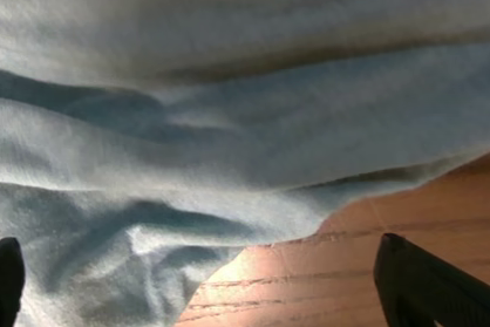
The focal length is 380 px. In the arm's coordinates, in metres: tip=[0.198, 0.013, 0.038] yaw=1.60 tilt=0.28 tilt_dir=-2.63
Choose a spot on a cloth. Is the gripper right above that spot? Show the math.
Cloth: pixel (127, 89)
Spot straight below the gripper: (211, 206)
Gap right in the picture ≈ -0.032 m
Gap up in the picture ≈ 0.040 m
Picture right, in the arm's axes = (cos(yaw), sin(yaw)) = (cos(1.60), sin(1.60)) = (-0.029, 1.000)
Picture up, in the arm's axes = (-sin(yaw), cos(yaw)) = (-1.000, -0.029)
Move = gap right · picture right + gap up · picture up = -0.032 · (-0.029, 1.000) + 0.040 · (-1.000, -0.029) = (-0.039, -0.033) m
New position = tip + move = (0.198, 0.013) + (-0.039, -0.033) = (0.159, -0.020) m
Distance to move = √((-0.039)² + (-0.033)²) = 0.051 m
Lined up (within 0.02 m)? 0.051 ≥ 0.02, so no
